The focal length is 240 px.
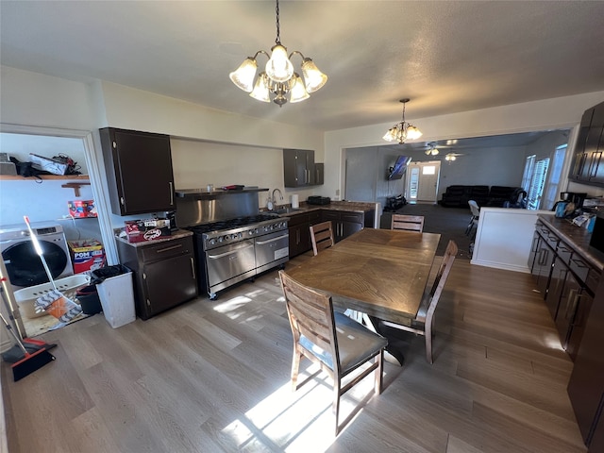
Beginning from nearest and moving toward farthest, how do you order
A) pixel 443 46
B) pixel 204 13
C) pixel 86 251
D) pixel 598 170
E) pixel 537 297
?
pixel 204 13 → pixel 443 46 → pixel 598 170 → pixel 537 297 → pixel 86 251

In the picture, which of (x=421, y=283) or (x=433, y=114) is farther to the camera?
(x=433, y=114)

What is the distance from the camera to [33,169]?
289 centimetres

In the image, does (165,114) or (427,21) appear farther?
(165,114)

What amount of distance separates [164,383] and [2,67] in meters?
2.83

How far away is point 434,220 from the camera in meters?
7.38

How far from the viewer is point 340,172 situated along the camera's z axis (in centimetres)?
507

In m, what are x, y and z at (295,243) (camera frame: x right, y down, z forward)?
(-0.11, 0.31, 4.14)

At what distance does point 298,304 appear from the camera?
1296 mm

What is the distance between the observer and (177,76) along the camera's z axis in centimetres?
214

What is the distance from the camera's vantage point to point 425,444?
1317mm

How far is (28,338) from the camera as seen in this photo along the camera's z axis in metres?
2.23

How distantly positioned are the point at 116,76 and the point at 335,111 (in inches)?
100

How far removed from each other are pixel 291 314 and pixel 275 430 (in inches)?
26.7

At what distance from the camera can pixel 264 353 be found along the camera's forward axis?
202 centimetres

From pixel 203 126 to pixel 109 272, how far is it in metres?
1.98

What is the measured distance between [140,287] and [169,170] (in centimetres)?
130

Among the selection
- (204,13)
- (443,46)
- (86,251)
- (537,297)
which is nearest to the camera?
(204,13)

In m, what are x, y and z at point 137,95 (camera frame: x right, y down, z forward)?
(-1.70, -1.35, 2.44)

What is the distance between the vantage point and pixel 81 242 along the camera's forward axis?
3.77 metres

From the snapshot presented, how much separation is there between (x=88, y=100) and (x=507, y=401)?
4305 mm

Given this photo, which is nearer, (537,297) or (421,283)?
(421,283)

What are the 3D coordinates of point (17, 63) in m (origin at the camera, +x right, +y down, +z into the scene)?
(-2.27, -1.30, 1.89)
